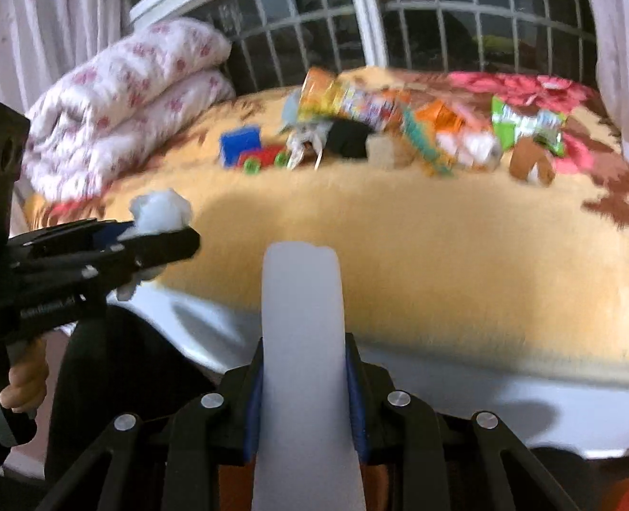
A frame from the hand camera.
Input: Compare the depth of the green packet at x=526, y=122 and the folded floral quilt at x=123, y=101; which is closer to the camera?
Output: The green packet
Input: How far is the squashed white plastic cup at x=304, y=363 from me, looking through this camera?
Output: 97 millimeters
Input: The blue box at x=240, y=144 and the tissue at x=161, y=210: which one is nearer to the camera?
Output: The tissue
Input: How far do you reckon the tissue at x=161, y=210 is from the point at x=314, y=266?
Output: 82 millimeters
